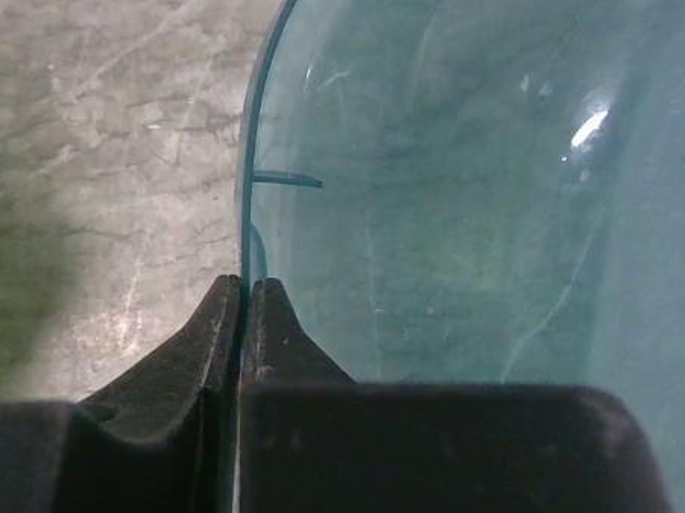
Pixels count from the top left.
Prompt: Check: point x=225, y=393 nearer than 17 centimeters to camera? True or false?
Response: True

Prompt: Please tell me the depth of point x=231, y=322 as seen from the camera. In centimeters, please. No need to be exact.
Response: 11 centimeters from the camera.

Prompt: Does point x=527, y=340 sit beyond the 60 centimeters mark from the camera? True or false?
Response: False

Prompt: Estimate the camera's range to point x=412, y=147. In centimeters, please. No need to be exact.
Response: Looks like 24 centimeters.

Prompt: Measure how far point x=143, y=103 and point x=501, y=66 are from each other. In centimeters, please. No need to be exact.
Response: The distance is about 13 centimeters.

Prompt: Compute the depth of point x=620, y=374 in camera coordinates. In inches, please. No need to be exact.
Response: 10 inches from the camera.

